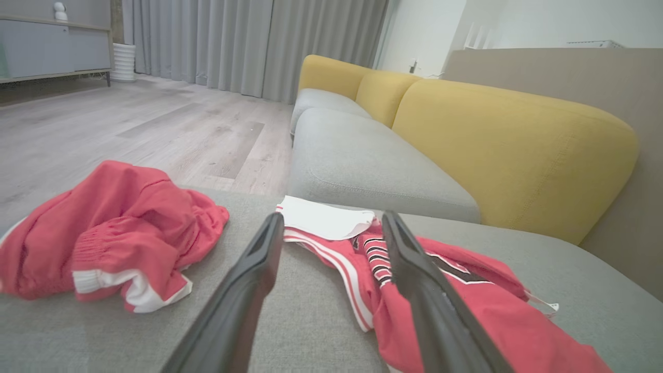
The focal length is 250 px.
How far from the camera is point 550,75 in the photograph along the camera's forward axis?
98.4cm

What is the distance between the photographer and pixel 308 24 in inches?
127.02

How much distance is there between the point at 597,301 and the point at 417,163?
2.021ft

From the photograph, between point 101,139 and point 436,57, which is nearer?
point 101,139

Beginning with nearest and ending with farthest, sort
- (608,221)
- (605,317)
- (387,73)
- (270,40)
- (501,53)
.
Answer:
(605,317), (608,221), (501,53), (387,73), (270,40)

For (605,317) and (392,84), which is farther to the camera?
(392,84)

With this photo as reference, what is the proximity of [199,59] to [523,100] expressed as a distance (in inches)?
146.02

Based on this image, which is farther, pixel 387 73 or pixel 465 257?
pixel 387 73

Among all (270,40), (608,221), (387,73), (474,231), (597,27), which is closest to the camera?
(474,231)

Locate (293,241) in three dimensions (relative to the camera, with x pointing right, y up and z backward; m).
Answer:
(-0.046, -0.054, -0.312)

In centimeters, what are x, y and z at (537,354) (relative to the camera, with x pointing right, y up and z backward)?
(17.4, -13.2, -20.3)

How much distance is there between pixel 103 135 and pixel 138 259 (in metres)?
1.668

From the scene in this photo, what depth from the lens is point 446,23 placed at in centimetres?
179.5

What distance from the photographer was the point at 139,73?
10.598 ft

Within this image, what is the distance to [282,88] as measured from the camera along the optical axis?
3.551 meters

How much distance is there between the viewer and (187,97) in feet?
8.510

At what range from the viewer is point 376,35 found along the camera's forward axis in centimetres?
338.5

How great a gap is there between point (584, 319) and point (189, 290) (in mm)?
489

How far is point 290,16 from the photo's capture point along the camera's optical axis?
3.160 meters

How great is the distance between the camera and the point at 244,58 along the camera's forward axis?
10.845ft

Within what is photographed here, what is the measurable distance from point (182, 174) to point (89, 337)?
1.149 m

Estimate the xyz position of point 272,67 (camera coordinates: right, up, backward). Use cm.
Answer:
(-79.3, 177.0, -341.4)

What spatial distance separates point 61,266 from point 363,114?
73.49 inches
